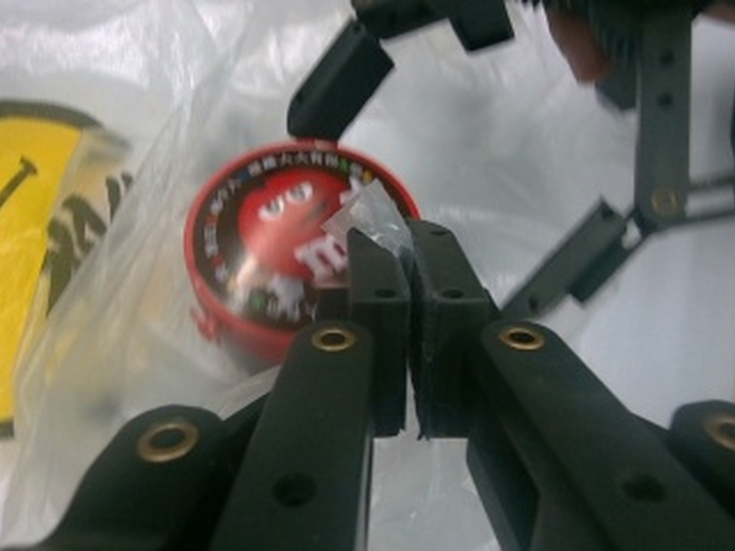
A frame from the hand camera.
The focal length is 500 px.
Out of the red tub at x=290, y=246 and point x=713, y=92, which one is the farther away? point x=713, y=92
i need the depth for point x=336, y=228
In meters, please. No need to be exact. approx. 0.12 meters
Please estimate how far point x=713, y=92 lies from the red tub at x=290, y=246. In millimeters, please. approx. 299 millimeters
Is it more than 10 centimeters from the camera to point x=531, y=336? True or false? false
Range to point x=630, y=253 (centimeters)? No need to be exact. approx. 12 centimeters
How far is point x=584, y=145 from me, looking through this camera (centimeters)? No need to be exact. approx. 26 centimeters
